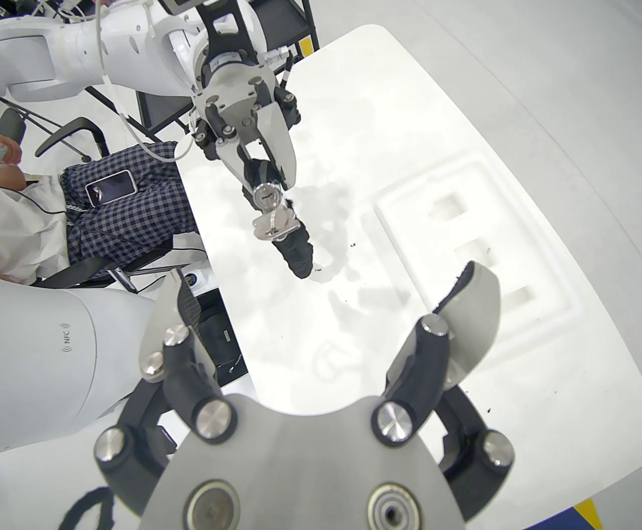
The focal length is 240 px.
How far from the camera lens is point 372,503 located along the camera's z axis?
0.045 meters

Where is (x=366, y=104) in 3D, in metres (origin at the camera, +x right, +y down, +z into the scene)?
(0.114, -0.319, 0.497)

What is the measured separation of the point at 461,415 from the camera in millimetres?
69

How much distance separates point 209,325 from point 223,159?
0.774 metres

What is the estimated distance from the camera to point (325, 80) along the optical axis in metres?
0.533

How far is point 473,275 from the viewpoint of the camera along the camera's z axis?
82 mm

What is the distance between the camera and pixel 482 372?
0.369 m

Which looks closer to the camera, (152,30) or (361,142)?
(152,30)

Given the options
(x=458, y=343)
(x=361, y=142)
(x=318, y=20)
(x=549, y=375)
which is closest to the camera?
(x=458, y=343)

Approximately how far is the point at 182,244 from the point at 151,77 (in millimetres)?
840

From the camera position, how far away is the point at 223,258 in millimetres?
521

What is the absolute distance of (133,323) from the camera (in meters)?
0.392

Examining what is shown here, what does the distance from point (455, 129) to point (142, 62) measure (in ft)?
1.658

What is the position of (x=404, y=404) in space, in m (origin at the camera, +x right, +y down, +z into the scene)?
(0.024, 0.039, 0.060)

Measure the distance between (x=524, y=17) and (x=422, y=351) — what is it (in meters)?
1.851

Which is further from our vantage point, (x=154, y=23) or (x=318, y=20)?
(x=318, y=20)

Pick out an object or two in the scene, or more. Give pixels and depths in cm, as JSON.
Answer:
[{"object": "key", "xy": [273, 225], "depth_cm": 16.1}, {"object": "white foam tray", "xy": [401, 221], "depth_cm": 41.2}]

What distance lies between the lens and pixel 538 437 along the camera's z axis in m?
0.330
